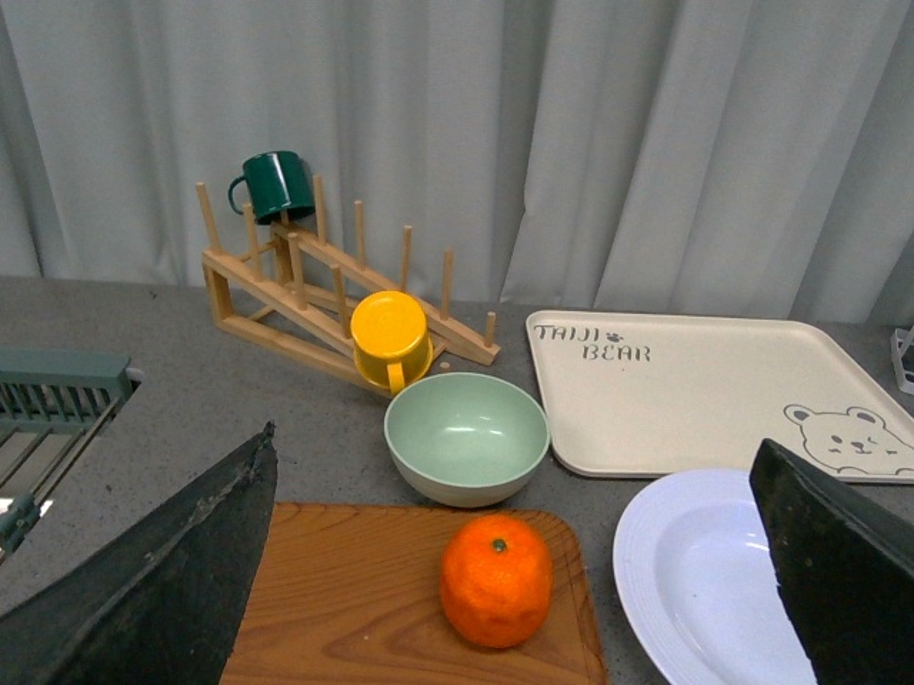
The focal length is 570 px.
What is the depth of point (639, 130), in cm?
64.4
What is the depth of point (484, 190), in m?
0.669
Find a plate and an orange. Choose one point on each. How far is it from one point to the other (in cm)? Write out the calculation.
Plate: pixel (700, 585), depth ≈ 41.3 cm
Orange: pixel (496, 580), depth ≈ 32.9 cm
Difference in the image plane ≈ 16.0 cm
Depth difference = 41.3 − 32.9 = 8.4 cm
Straight-line distance = √(difference in the image plane² + depth difference²) = √(16.0² + 8.4²) = 18.1 cm
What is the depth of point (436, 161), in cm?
65.1
